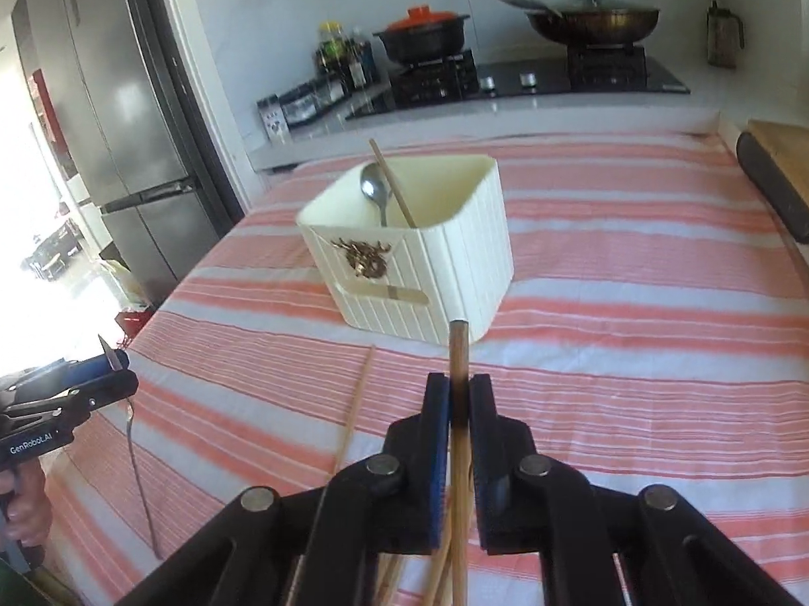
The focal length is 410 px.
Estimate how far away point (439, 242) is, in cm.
28.5
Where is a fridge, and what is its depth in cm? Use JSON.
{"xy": [163, 221], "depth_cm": 105.7}
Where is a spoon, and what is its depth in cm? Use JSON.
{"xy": [372, 184], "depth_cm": 41.7}
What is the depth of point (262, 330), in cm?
42.7
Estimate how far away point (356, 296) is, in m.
0.366
